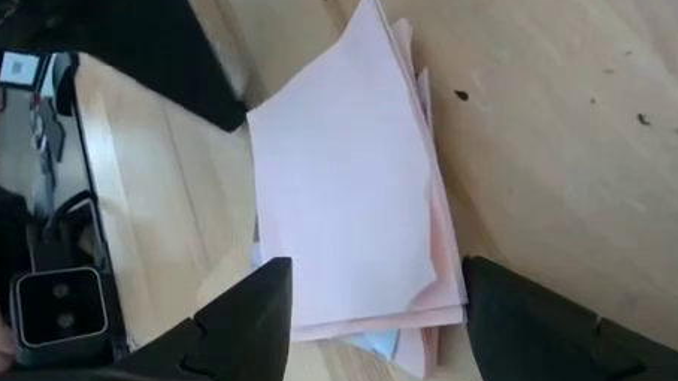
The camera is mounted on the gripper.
pixel (523, 215) rearward offset from pixel (604, 342):
31 mm
depth to pixel (653, 260):
80 mm
farther one between pixel (423, 304) and pixel (127, 54):
pixel (127, 54)
camera range to pixel (369, 251):
116 mm
line length pixel (423, 304) to pixel (604, 342):
44 mm
pixel (45, 350) distance from viewpoint:
258 mm
